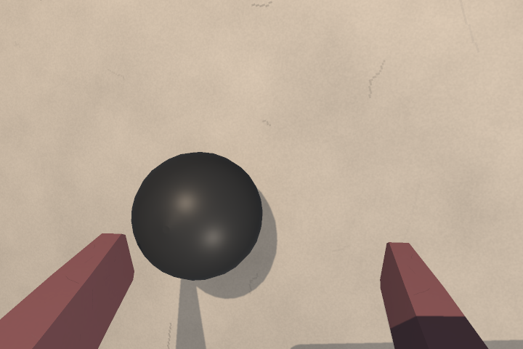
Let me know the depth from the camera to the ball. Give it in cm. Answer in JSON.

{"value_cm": 9.6}

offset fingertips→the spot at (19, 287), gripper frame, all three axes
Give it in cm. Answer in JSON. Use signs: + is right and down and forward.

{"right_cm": -10.9, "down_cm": 5.1, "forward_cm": 3.6}

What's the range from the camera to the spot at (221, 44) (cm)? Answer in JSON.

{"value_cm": 13.0}

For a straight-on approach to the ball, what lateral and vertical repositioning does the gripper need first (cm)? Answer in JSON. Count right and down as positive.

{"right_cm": -1.5, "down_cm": -1.2}

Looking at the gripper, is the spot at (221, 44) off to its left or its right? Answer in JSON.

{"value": "left"}

